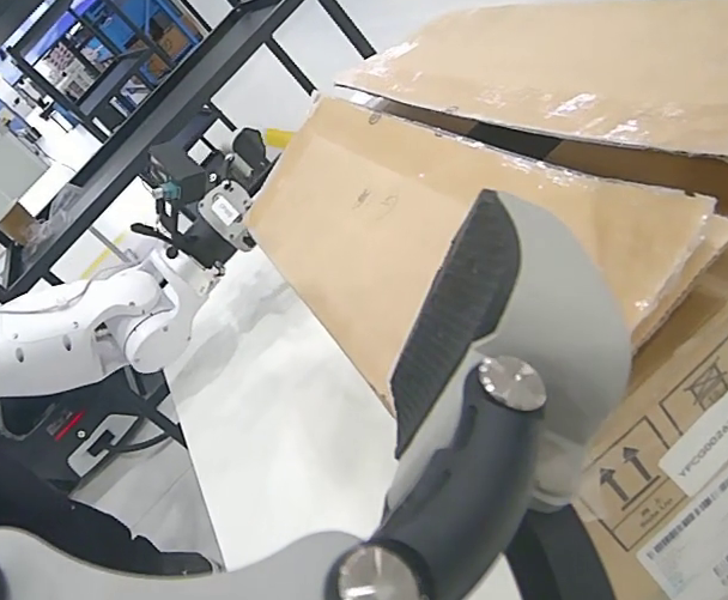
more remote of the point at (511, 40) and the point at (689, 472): the point at (511, 40)
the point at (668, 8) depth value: 31 centimeters
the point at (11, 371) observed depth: 58 centimeters
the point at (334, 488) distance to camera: 48 centimeters
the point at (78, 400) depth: 132 centimeters
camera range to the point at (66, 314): 58 centimeters
